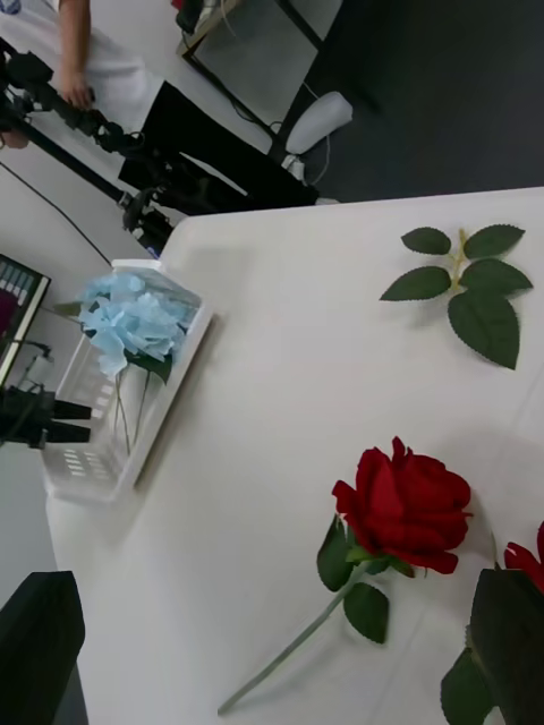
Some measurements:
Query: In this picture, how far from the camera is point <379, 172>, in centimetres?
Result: 172.8 centimetres
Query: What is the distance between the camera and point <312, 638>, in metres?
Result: 0.358 metres
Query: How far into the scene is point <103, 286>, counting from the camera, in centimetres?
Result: 73.0 centimetres
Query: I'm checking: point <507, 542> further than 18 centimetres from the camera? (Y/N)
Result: Y
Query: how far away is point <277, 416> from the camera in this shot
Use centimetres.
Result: 49.7 centimetres
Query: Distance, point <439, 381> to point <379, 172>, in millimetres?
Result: 1595 millimetres
